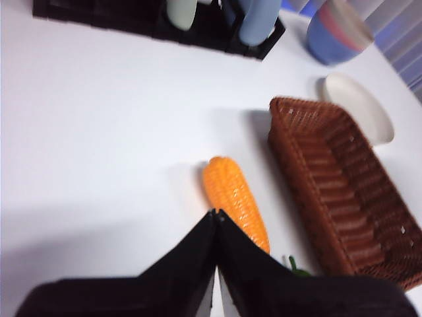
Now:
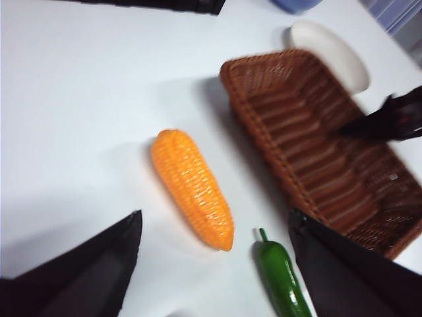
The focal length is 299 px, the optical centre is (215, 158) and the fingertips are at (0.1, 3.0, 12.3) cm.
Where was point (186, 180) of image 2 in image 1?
[233, 202]
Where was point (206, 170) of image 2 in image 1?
[250, 196]
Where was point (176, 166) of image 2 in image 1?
[226, 189]
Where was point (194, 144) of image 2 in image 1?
[241, 171]
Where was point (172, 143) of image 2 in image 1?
[224, 169]
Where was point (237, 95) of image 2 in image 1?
[283, 127]
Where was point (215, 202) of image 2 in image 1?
[256, 225]
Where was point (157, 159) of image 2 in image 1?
[208, 181]
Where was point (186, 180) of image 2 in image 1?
[233, 202]
